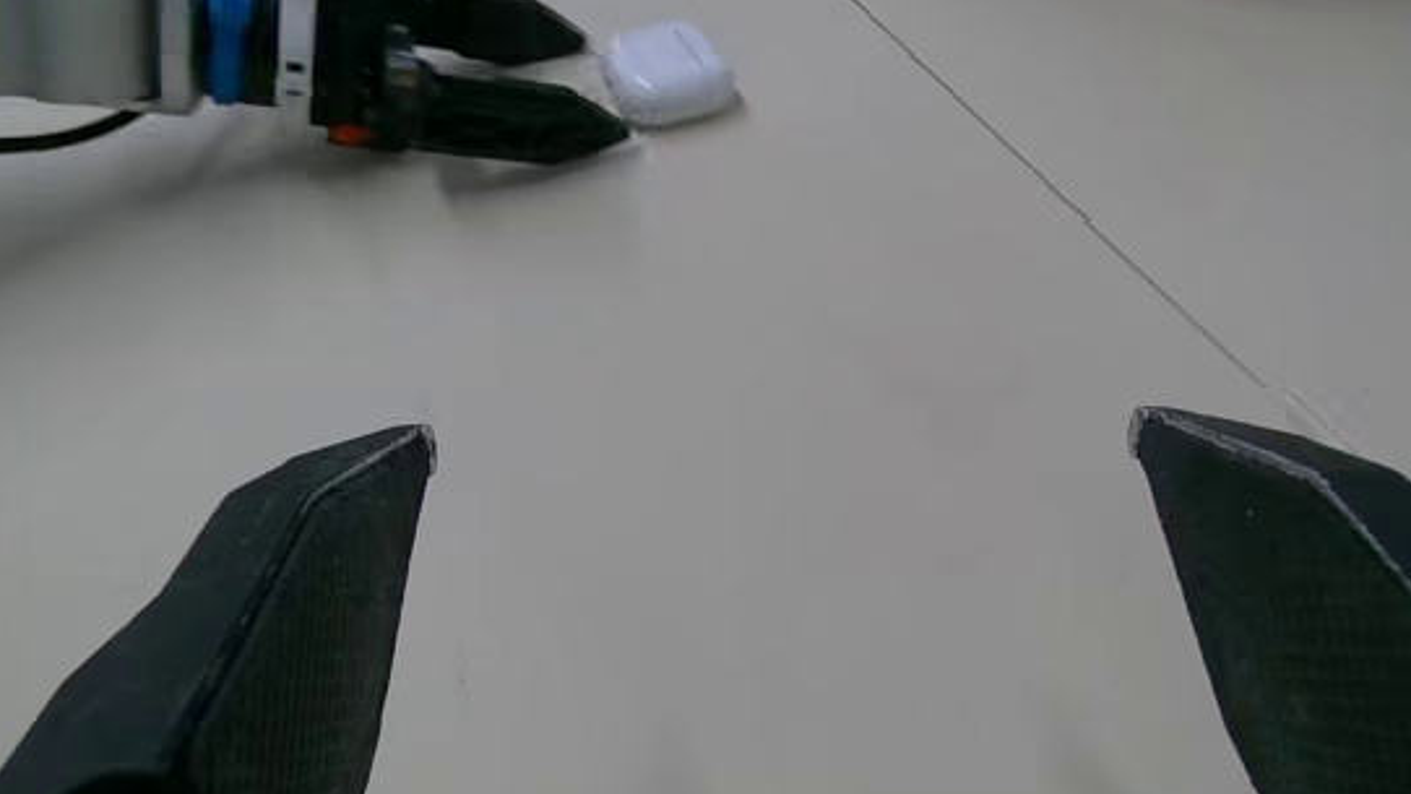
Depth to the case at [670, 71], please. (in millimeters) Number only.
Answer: 391
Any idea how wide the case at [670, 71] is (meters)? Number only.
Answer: 0.046
